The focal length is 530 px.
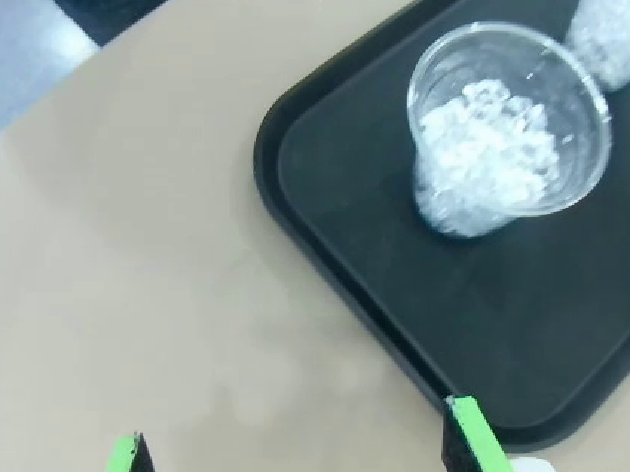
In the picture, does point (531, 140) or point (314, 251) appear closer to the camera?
point (531, 140)

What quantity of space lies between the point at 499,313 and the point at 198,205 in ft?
0.64

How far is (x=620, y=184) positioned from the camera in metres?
0.32

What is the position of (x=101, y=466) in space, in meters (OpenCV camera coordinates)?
(-0.132, 0.141, 0.291)

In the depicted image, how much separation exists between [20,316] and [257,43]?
0.24 m

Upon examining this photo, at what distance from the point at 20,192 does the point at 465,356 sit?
31.4 cm

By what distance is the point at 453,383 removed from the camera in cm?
29.5

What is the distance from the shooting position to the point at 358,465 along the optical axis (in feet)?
0.94

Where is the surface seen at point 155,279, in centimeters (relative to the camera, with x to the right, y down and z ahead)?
(-9.8, 2.6, 31.7)

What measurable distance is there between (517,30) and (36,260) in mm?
316

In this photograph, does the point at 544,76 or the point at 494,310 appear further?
the point at 494,310

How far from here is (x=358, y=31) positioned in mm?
353

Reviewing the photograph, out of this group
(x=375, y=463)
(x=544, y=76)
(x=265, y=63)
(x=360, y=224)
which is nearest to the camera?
(x=544, y=76)

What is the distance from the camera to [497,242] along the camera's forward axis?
314 mm

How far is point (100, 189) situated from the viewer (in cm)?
33.2

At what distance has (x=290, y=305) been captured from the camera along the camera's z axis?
0.31m

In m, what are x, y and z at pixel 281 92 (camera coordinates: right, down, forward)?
(-0.021, -0.094, 0.343)

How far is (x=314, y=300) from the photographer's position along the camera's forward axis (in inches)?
12.22

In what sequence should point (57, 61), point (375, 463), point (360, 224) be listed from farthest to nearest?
point (57, 61) > point (360, 224) > point (375, 463)

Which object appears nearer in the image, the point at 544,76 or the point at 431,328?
the point at 544,76

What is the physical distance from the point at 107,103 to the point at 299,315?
0.650 ft

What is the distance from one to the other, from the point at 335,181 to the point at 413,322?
97 mm

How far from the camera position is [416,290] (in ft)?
1.01
